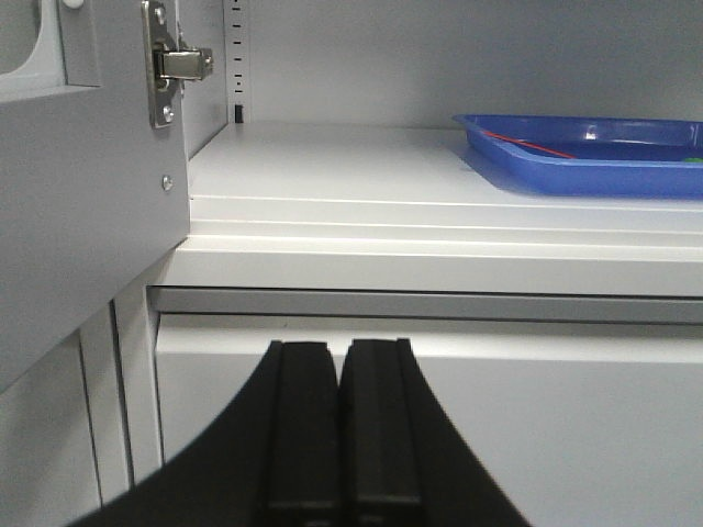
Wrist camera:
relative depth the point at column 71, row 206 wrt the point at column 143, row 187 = -5.8 cm.
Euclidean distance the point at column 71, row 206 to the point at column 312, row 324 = 16.9 cm.
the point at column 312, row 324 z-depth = 33.9 cm.
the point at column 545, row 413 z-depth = 35.4 cm.
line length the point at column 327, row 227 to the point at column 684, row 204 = 28.3 cm.
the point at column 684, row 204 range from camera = 41.7 cm.
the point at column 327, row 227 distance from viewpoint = 33.7 cm.
